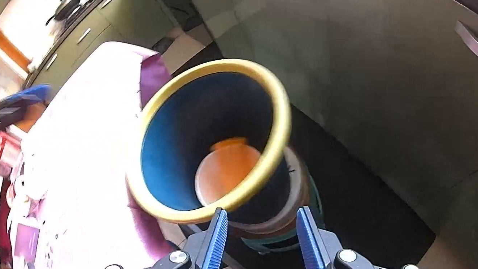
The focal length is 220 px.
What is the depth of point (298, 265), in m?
0.73
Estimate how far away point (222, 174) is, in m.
0.37
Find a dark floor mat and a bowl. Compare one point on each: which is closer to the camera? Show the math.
Dark floor mat: at (351, 212), depth ~ 73.0 cm
Bowl: at (225, 172), depth ~ 36.8 cm
Depths: 36.8 < 73.0
Answer: bowl
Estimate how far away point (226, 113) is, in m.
0.37
